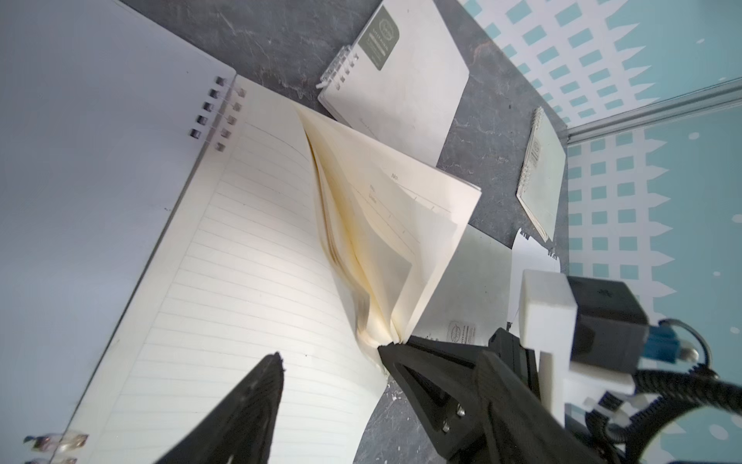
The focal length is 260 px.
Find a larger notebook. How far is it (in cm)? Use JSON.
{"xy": [313, 236], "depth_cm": 21.9}
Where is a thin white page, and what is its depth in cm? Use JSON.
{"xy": [235, 297], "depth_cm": 18.1}
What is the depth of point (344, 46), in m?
0.253
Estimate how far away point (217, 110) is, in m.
0.182
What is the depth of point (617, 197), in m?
0.618
